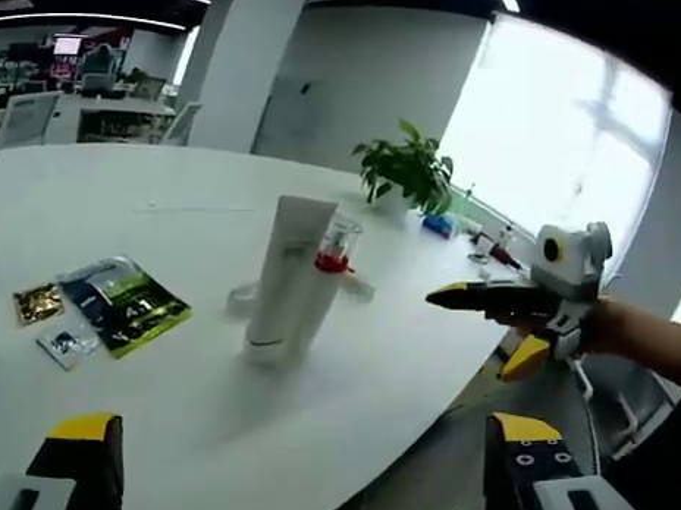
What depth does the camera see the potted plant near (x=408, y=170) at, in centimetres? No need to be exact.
105 cm, roughly.

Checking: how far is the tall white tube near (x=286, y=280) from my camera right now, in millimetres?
Somewhere near 272 mm.

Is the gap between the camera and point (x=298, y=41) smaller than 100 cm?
nope

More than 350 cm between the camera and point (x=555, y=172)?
nope

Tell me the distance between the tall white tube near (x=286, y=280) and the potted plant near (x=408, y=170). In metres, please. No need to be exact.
My estimate is 0.89 m.

